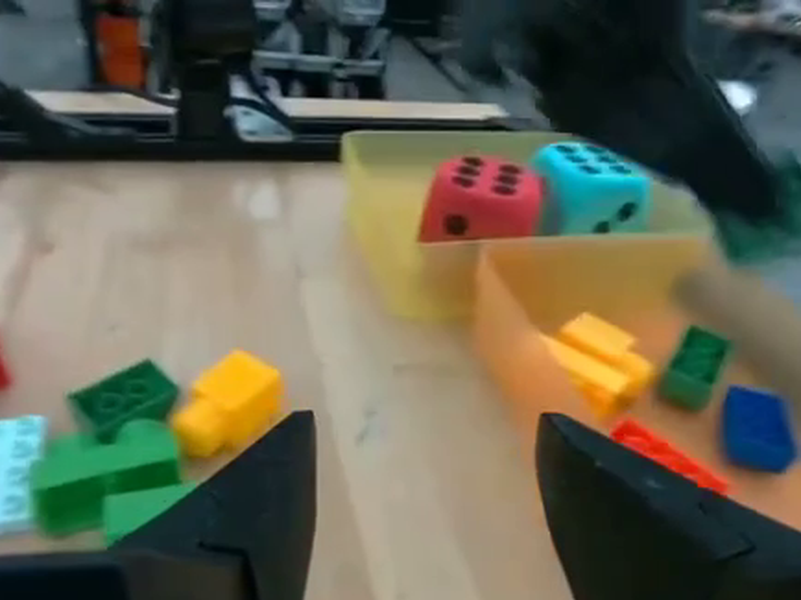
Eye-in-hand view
How long is a straight line from the fingertips to the small green brick located at 133,396? No need to be exact. Reply in plain English.
Answer:
The gap between the jaw tips and the small green brick located at 133,396 is about 25 centimetres.
The yellow brick located at 587,333, relative to the gripper: left side or right side? Reply in plain English.
Answer:
Compared with the jaws, the yellow brick located at 587,333 is off to the right.
Tell me the distance from the camera to the yellow brick located at 587,333. No need to be exact. Reply in plain English.
Answer:
Relative to the camera, the yellow brick located at 587,333 sits at a depth of 38 centimetres.
